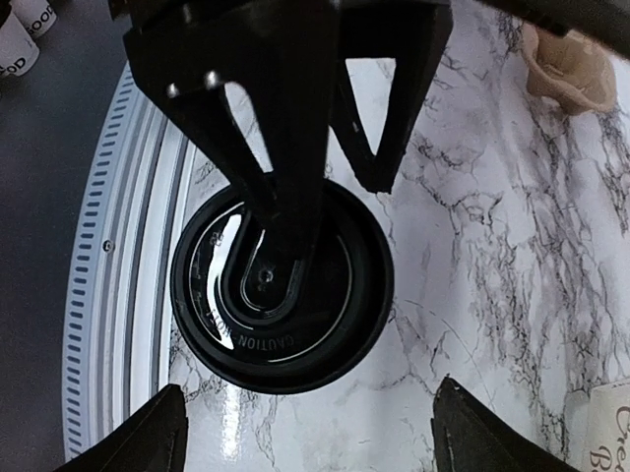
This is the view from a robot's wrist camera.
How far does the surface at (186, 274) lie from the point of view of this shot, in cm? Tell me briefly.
From where the picture was taken, the surface at (186, 274) is about 11.9 centimeters away.
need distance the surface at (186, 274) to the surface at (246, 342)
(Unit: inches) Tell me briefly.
The real-world distance between the surface at (186, 274) and the surface at (246, 342) is approximately 1.3 inches.
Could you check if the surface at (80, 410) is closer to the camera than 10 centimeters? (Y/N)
N.
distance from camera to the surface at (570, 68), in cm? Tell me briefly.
The surface at (570, 68) has a depth from the camera of 24.1 centimeters.
